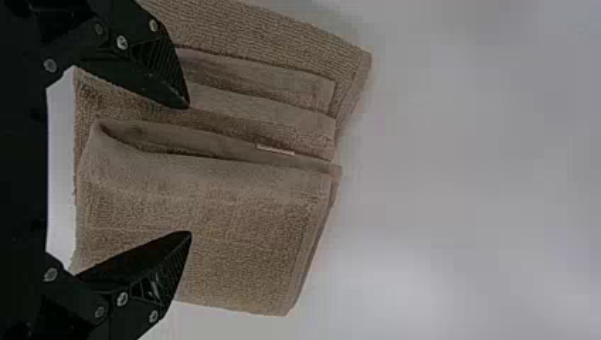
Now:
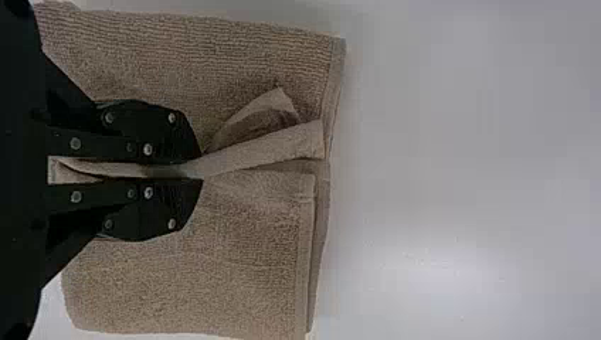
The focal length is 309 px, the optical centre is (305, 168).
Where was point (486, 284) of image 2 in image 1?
[444, 264]
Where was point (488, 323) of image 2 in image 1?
[440, 302]
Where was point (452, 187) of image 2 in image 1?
[430, 168]
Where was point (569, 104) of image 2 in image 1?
[535, 108]
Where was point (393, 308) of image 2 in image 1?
[359, 277]
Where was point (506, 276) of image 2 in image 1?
[462, 259]
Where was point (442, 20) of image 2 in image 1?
[446, 12]
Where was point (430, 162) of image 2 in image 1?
[414, 141]
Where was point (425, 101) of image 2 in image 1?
[420, 83]
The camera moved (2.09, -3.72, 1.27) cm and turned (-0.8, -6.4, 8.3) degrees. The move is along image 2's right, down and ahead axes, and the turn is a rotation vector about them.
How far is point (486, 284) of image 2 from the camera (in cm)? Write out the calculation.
Same point in image 1: (444, 264)
Lens distortion: small
With the camera's turn undone = (444, 264) rotated by (0.8, 6.4, -8.3) degrees = (500, 240)
Shift in y = 240 − 284 = -44 px
Pixels from centre = 240 − 168 = 72 px
Depth = (focal length × move down − pixels from centre × move ahead) / shift = (309 × (-3.72) − 72 × 1.27) / (-44) = (-1149.48 − 91.44) / (-44) = -1240.92 / (-44) = 28.2 cm
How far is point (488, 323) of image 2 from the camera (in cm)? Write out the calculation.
Same point in image 1: (440, 302)
Lens distortion: small
With the camera's turn undone = (440, 302) rotated by (0.8, 6.4, -8.3) degrees = (502, 280)
Shift in y = 280 − 323 = -43 px
Pixels from centre = 280 − 168 = 112 px
Depth = (focal length × move down − pixels from centre × move ahead) / shift = (309 × (-3.72) − 112 × 1.27) / (-43) = (-1149.48 − 142.24) / (-43) = -1291.72 / (-43) = 30.0 cm
